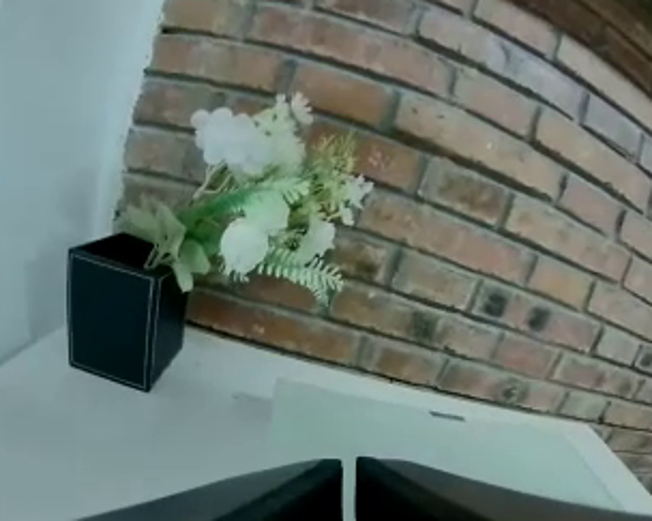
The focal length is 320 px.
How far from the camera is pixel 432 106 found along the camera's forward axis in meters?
0.362

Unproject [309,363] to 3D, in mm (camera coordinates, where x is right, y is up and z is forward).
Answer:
(-23, -138, 420)

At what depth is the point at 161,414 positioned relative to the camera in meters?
0.256

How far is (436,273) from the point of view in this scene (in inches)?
15.71

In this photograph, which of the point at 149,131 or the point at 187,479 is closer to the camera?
the point at 187,479

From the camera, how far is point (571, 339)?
16.32 inches

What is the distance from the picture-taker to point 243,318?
1.358ft

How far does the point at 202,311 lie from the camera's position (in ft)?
1.355

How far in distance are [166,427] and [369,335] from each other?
10.47 inches

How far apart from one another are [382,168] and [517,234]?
0.197 meters

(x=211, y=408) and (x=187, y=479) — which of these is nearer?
(x=187, y=479)

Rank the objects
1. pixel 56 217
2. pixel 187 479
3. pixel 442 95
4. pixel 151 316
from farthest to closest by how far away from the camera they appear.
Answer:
pixel 442 95 → pixel 56 217 → pixel 151 316 → pixel 187 479

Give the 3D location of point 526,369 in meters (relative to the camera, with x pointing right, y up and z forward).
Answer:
(0.306, -0.162, 0.425)

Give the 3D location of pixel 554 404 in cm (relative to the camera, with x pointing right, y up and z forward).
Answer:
(38.4, -23.3, 43.7)

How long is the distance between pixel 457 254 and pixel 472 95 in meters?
0.198

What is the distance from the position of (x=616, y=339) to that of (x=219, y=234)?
1.991 ft

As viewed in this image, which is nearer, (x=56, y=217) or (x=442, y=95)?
(x=56, y=217)

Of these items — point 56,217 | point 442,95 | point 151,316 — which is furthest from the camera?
point 442,95

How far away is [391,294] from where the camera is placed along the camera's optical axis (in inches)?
15.95

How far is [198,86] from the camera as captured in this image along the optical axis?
1.186ft

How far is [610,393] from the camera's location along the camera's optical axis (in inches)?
17.13

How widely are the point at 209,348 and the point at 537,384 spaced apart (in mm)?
490

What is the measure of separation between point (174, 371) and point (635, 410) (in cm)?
81.0
